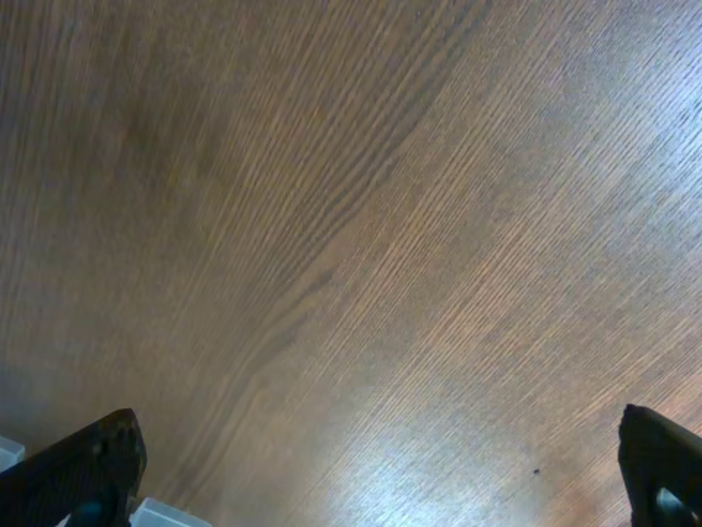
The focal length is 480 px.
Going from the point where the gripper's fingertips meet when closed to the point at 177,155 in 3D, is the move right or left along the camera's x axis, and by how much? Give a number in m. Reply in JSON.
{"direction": "left", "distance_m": 0.097}

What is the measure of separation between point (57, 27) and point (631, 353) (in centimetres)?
35.7

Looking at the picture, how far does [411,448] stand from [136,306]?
0.683 ft

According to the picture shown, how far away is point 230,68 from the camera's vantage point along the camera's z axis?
0.236m

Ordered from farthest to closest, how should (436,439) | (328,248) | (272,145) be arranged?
(436,439) > (328,248) > (272,145)

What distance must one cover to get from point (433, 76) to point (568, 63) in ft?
0.201

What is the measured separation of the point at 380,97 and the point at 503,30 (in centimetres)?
6.3

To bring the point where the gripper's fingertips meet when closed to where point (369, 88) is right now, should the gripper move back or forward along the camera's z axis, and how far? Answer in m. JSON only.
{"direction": "forward", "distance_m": 0.135}

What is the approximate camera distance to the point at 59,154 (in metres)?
0.271

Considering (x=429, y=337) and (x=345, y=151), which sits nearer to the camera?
(x=345, y=151)

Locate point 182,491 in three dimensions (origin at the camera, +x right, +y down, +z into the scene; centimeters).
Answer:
(-13.6, 18.4, 38.8)

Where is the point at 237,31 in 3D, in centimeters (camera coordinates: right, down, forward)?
(-5.4, -11.1, 22.8)

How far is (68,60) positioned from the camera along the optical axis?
247 millimetres

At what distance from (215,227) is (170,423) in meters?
0.168

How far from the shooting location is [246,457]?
359 mm

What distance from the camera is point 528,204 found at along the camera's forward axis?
0.798 ft

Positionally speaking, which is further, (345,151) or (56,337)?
(56,337)

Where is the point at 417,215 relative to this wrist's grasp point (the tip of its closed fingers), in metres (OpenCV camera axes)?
(0.033, -0.060, 0.160)

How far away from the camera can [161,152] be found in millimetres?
261

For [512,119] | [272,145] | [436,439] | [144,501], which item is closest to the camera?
[512,119]

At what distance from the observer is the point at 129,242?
0.290 metres

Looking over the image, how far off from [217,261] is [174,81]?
0.333ft

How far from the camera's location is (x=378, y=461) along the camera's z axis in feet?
1.120

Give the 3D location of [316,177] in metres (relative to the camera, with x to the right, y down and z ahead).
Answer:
(-0.018, -0.046, 0.254)

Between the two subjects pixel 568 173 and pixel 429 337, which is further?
pixel 429 337

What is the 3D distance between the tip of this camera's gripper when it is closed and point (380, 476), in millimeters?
280

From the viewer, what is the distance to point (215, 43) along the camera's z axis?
0.232 m
